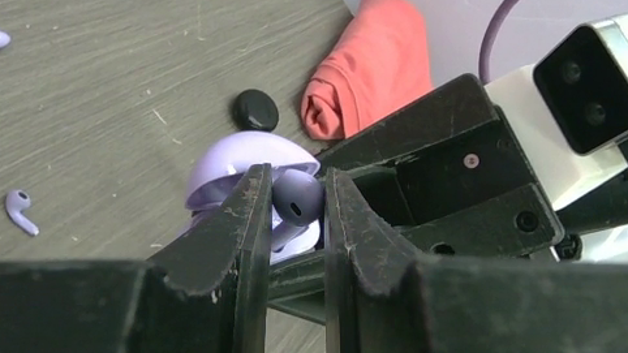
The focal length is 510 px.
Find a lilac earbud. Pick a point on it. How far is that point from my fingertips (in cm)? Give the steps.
Where the fingertips would meet: at (293, 178), depth ~ 14.9 cm
Lilac earbud: at (18, 199), depth ~ 33.2 cm
Forward = object depth - fingertip depth = 33.2 - 14.9 = 18.3 cm
Right of the fingertips ~ -18.3 cm
Down from the fingertips ~ 3.5 cm
Total distance = sqrt(forward**2 + right**2 + down**2) = sqrt(18.3**2 + (-18.3)**2 + 3.5**2) = 26.1 cm
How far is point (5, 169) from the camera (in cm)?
34.8
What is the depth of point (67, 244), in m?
0.352
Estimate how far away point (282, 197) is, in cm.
14.7
